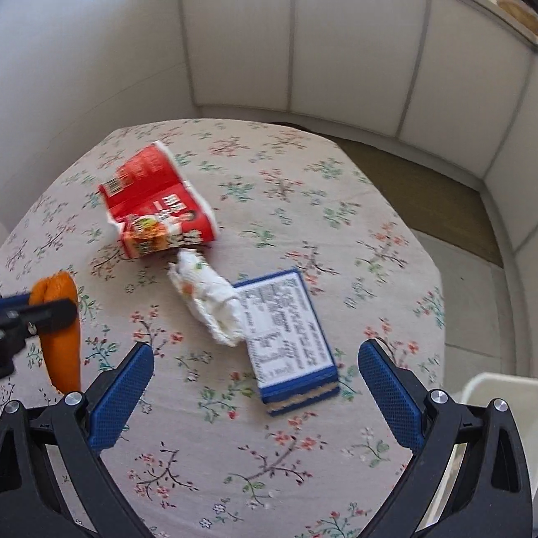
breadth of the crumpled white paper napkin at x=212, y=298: 4 cm
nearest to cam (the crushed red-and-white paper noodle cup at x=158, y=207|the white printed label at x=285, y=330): the white printed label
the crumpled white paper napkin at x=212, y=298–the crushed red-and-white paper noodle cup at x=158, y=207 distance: 12 cm
